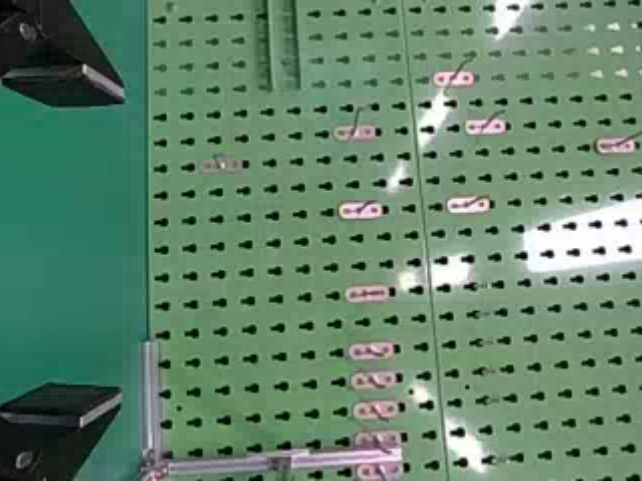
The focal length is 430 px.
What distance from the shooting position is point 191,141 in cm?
81.0

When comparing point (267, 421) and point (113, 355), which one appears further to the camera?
point (267, 421)

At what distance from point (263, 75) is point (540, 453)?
850 mm

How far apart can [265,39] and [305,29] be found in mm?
80

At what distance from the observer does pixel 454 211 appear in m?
0.796

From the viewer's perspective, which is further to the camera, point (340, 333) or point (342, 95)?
point (342, 95)

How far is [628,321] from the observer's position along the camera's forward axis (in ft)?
2.559

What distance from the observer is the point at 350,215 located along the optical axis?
78.7cm

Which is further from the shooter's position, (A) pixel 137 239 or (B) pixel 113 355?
(A) pixel 137 239

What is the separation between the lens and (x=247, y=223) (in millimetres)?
780

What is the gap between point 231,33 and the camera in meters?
0.838

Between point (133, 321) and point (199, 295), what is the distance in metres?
0.116

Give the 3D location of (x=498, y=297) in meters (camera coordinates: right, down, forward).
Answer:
(0.320, 0.103, 0.778)

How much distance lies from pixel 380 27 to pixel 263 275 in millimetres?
533

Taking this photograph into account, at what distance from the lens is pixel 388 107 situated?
32.33 inches

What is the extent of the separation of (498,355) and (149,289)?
62.7 cm

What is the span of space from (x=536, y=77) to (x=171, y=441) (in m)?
0.948

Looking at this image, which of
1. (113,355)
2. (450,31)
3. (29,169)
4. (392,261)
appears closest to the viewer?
(29,169)

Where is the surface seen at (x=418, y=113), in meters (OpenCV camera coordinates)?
(0.184, -0.241, 0.821)

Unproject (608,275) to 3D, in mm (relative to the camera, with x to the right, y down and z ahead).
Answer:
(531, 65, 792)

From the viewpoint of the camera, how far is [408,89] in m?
0.828

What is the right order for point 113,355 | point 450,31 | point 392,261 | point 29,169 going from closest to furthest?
point 29,169 < point 113,355 < point 392,261 < point 450,31

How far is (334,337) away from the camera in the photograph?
0.757 metres
